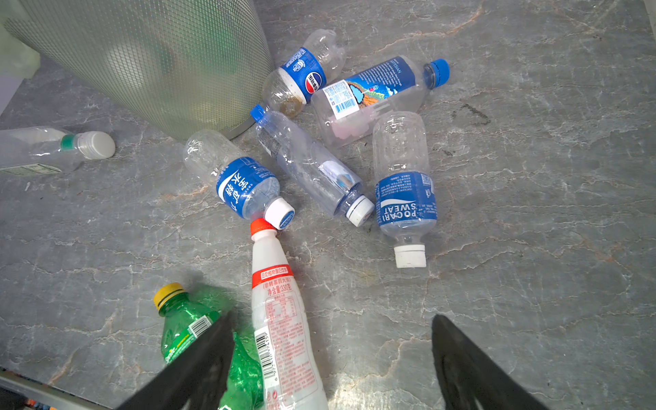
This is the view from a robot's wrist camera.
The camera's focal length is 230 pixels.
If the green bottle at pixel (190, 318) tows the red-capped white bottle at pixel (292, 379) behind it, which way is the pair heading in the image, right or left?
Left.
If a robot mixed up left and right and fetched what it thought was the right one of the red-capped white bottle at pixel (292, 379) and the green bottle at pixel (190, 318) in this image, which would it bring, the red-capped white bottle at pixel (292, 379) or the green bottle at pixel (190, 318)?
The green bottle.
